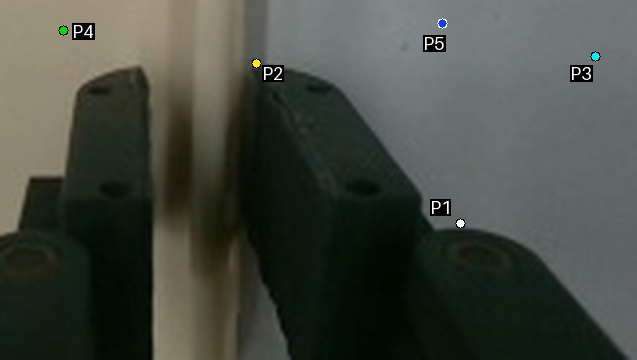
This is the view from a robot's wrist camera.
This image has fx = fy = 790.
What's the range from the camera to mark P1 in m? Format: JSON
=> {"answer_m": 0.114}
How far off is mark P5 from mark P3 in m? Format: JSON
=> {"answer_m": 0.019}
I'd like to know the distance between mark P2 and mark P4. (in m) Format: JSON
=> {"answer_m": 0.028}
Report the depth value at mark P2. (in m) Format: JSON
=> {"answer_m": 0.108}
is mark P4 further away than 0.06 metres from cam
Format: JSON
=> {"answer": true}
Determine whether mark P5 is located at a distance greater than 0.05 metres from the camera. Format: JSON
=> {"answer": true}
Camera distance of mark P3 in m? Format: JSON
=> {"answer_m": 0.110}
